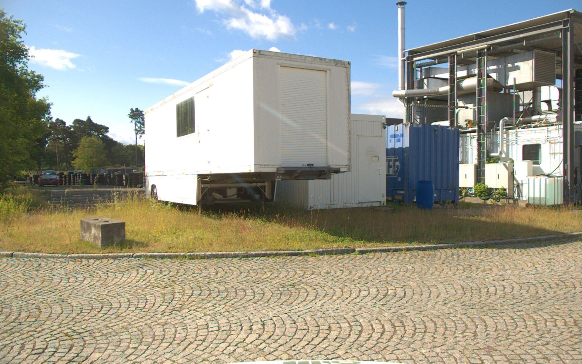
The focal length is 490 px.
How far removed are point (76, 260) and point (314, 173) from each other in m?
4.95

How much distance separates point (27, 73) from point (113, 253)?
26546 millimetres

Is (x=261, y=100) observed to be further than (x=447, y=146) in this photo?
No

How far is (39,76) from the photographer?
3103 cm

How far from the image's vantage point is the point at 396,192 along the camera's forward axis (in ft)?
56.7

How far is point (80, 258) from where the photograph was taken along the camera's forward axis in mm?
8983

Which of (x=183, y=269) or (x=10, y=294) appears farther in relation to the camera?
(x=183, y=269)

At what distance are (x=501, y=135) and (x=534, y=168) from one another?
2.20 meters

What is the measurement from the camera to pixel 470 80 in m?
21.9

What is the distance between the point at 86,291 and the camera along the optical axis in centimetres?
678

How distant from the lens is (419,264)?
8065 mm

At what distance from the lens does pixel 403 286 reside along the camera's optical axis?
6.56 metres

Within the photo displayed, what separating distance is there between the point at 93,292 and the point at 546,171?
17898mm

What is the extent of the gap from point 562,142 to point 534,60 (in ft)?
11.6

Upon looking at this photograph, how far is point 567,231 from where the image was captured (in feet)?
36.6

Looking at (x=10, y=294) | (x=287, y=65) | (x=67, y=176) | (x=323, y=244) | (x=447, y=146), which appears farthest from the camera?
(x=67, y=176)

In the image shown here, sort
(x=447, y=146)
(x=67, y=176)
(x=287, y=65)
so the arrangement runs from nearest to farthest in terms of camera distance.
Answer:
(x=287, y=65)
(x=447, y=146)
(x=67, y=176)

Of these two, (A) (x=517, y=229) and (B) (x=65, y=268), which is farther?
(A) (x=517, y=229)

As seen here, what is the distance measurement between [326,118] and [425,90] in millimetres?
14271

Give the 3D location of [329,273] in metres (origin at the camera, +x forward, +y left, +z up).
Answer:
(7.44, -0.50, -1.36)

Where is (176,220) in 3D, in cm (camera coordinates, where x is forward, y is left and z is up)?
(1272, 311, -101)

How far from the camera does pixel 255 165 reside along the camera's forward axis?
10.1 meters

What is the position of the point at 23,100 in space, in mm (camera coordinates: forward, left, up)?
(29441, 16366, 4490)
